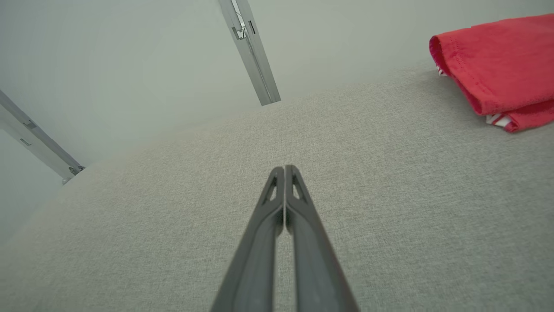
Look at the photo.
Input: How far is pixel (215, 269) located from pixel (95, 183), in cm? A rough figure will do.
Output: 40
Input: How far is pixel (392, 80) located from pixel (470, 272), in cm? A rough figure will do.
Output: 30
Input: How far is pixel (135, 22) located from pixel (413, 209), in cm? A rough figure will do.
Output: 83
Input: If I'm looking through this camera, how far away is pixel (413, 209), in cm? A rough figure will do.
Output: 18
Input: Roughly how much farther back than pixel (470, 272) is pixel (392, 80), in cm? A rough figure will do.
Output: 22
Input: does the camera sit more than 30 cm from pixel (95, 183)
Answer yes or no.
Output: yes
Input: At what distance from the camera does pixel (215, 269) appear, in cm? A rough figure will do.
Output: 20
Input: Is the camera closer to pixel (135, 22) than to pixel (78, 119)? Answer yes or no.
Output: yes
